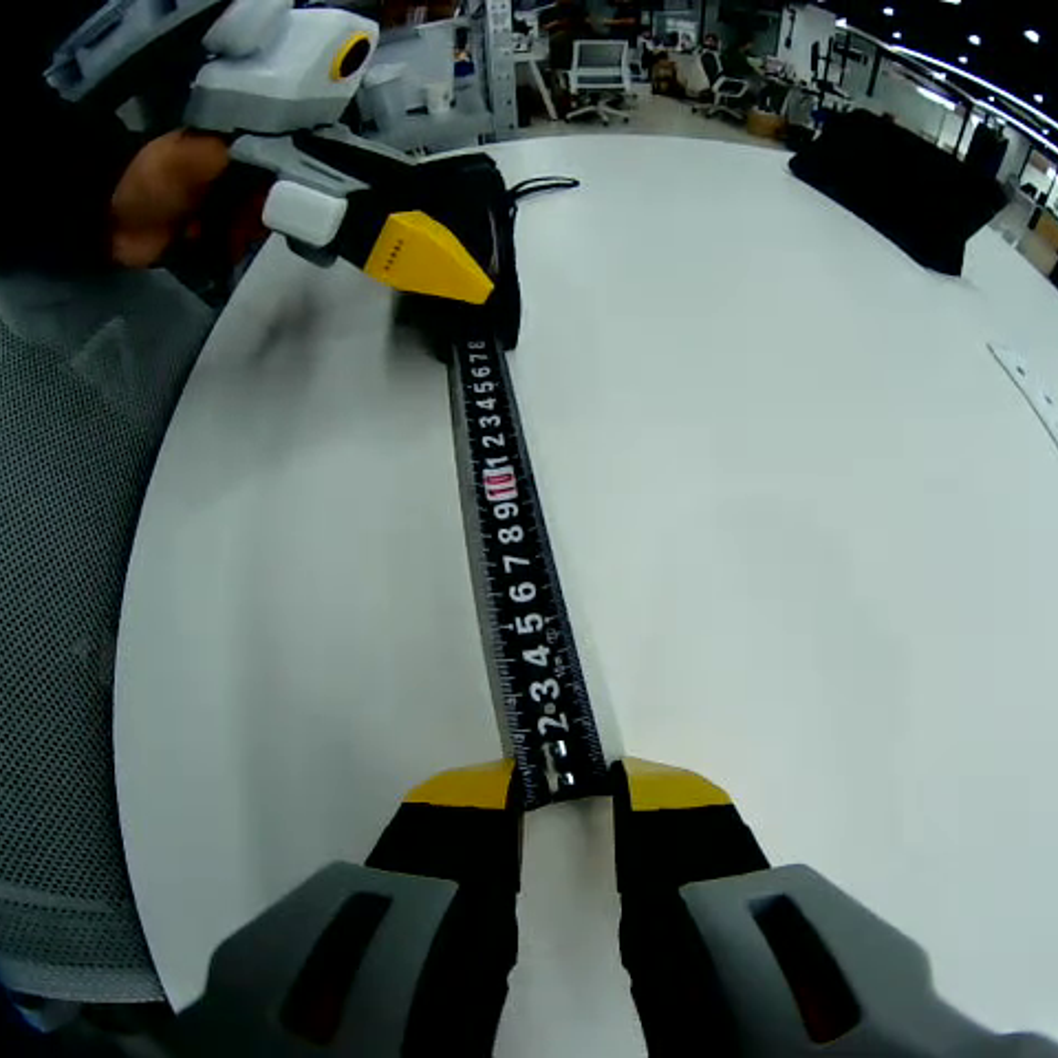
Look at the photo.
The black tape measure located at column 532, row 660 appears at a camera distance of 0.129 metres.
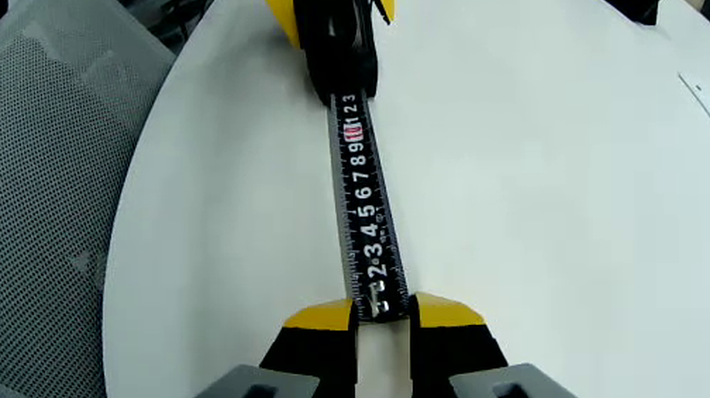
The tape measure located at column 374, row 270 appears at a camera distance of 0.121 metres.
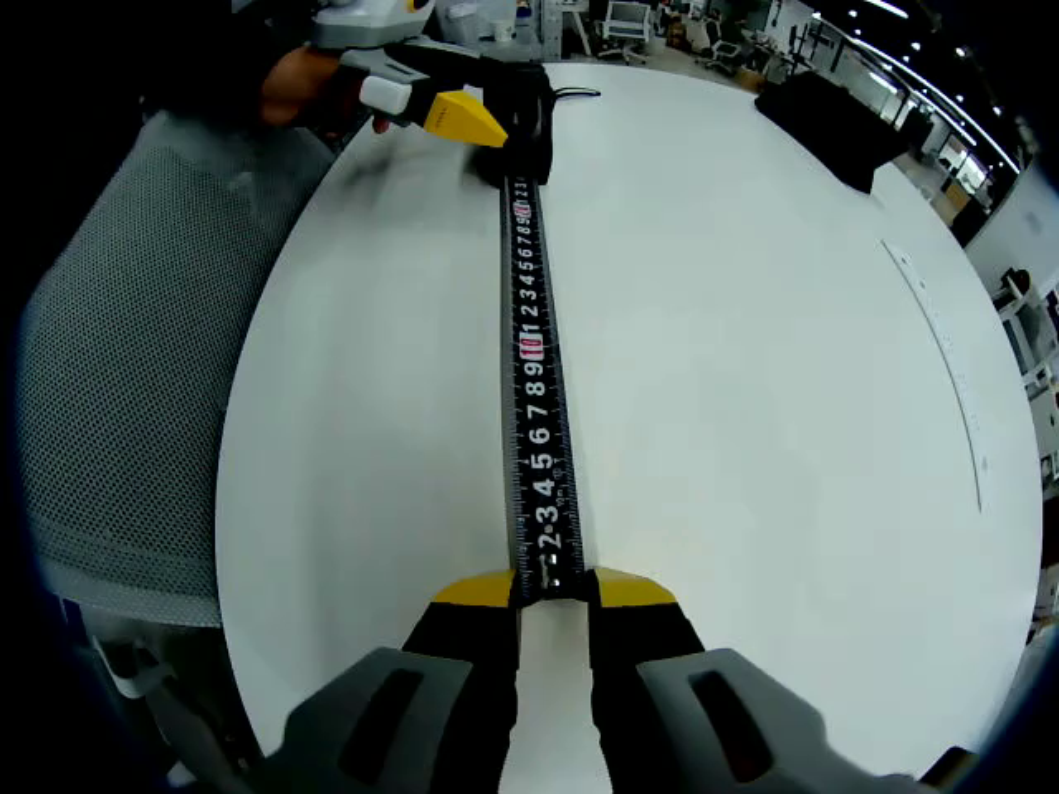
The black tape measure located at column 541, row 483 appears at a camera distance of 0.126 metres.
